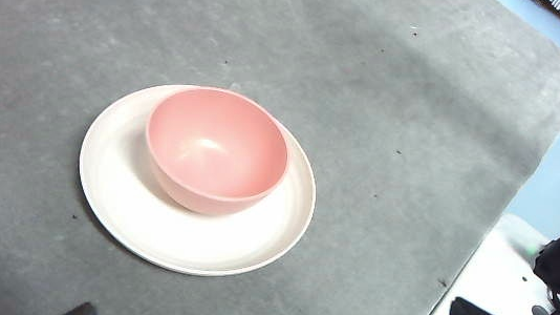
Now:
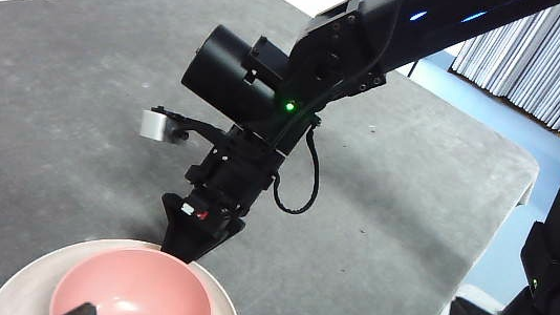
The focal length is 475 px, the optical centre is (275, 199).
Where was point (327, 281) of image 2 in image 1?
[359, 208]
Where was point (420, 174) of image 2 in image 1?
[465, 87]
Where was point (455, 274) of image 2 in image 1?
[498, 203]
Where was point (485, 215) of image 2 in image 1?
[533, 137]
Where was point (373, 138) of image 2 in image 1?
[415, 42]
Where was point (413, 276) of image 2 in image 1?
[452, 204]
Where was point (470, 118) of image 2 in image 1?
[523, 22]
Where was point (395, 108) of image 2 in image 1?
[441, 7]
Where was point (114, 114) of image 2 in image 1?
[120, 3]
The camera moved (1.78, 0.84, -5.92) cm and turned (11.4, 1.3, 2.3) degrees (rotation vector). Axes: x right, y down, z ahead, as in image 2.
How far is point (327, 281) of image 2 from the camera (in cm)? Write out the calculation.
In image 1: (359, 208)
Lens distortion: small
With the camera's turn undone = (359, 208) rotated by (-11.4, -1.3, -2.3) degrees = (352, 301)
Disparity in x = 352 - 327 = 25 px
Pixels from centre = 352 - 275 = 77 px
Depth = (focal length * move right - pixels from centre * move ahead) / disparity = (475 * 1.78 - 77 * (-5.92)) / 25 = (845.5 - (-455.84)) / 25 = 1301.34 / 25 = 52.1 cm
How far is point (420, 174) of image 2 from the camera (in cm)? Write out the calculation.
In image 1: (465, 87)
Lens distortion: small
With the camera's turn undone = (465, 87) rotated by (-11.4, -1.3, -2.3) degrees = (445, 177)
Disparity in x = 445 - 420 = 25 px
Pixels from centre = 445 - 275 = 170 px
Depth = (focal length * move right - pixels from centre * move ahead) / disparity = (475 * 1.78 - 170 * (-5.92)) / 25 = (845.5 - (-1006.4)) / 25 = 1851.9 / 25 = 74.1 cm
